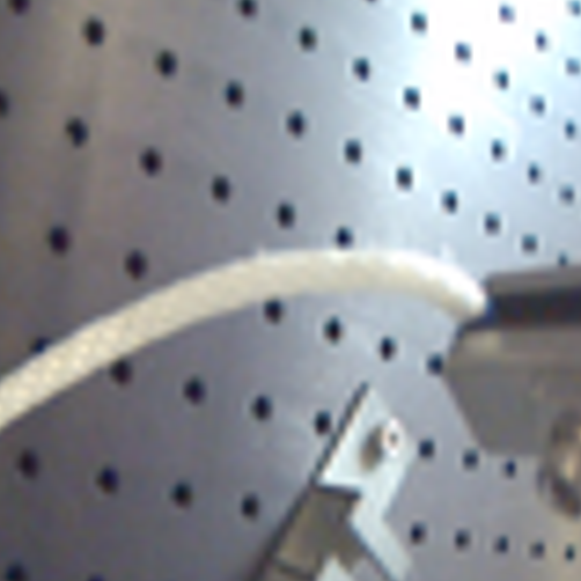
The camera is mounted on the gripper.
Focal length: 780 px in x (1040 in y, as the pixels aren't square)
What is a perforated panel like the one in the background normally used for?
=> It is normally used for mounting or hanging parts and tools using its holes.
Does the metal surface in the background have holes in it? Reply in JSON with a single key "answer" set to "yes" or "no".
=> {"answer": "yes"}
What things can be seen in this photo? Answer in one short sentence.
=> A pale cable or cord, a perforated metal panel, a shiny metal bracket-like piece and part of a grey metal fixture can be seen.
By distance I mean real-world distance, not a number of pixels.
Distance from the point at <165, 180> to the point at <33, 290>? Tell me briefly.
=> Just about 4.8 cm.
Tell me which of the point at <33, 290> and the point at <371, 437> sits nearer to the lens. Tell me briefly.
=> Going with the point at <33, 290>.
